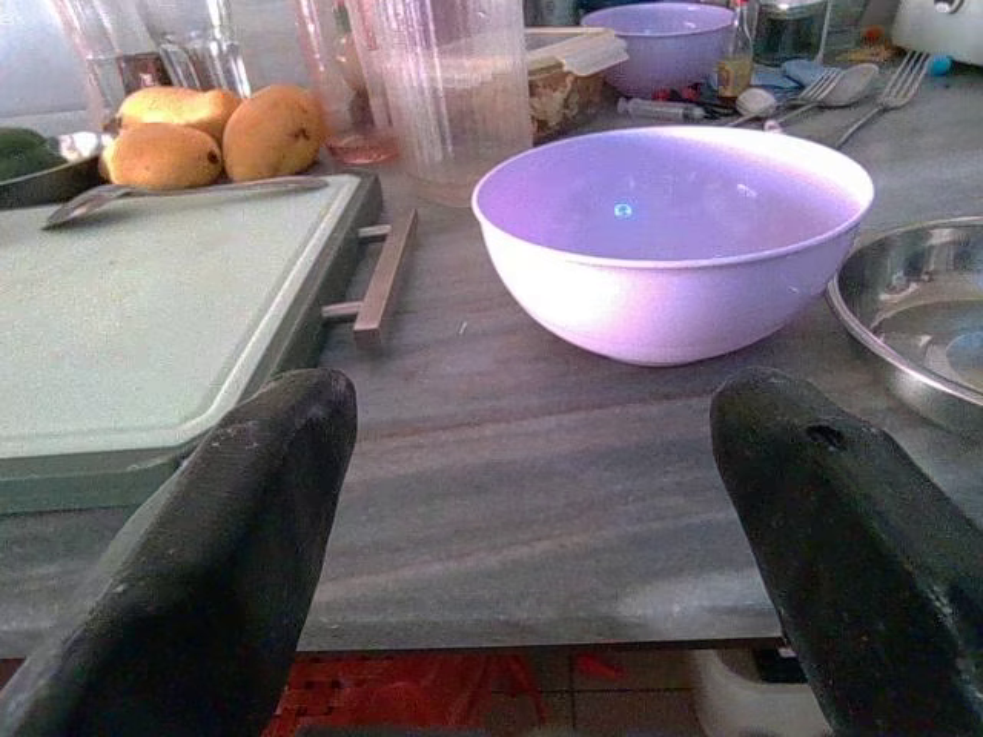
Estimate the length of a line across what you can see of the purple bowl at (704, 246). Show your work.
Actual size ≈ 11.3 cm
Opposite edges: (486, 246), (851, 246)
Size in pixels = 851 - 486 = 365 px
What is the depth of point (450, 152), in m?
0.368
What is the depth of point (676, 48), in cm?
49.8
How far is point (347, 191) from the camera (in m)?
0.382
